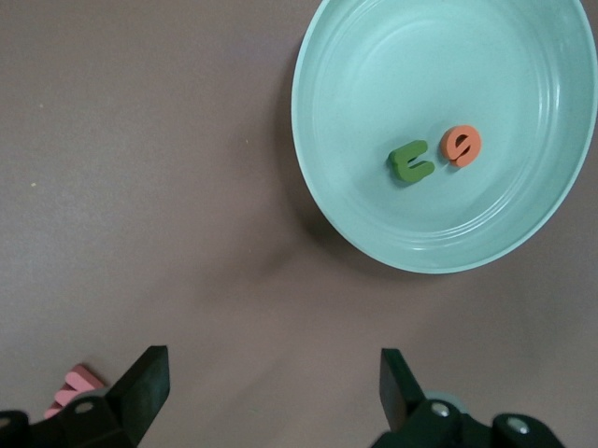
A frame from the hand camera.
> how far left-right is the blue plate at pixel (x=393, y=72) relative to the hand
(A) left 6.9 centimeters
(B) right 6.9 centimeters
(B) right 6.9 centimeters
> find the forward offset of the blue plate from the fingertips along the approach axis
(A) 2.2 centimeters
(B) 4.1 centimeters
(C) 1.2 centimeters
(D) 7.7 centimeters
(D) 7.7 centimeters
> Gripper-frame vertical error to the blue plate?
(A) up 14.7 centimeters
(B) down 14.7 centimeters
(A) up 14.7 centimeters
